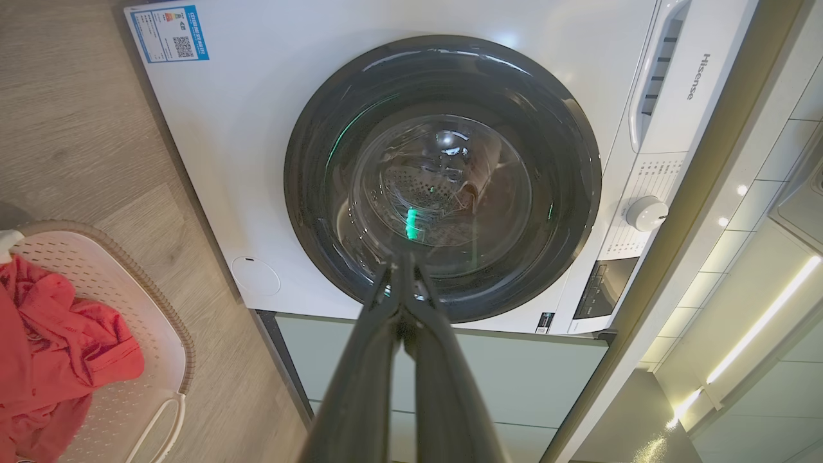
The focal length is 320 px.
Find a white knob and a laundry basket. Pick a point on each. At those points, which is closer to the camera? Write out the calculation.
White knob: at (647, 213), depth ~ 46.3 cm
Laundry basket: at (69, 248), depth ~ 31.7 cm
Comparison: 31.7 < 46.3
Answer: laundry basket
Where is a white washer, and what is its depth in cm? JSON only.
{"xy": [241, 56], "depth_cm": 43.6}
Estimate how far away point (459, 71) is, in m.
0.386
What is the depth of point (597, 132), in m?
0.419
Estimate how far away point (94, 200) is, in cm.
42.9
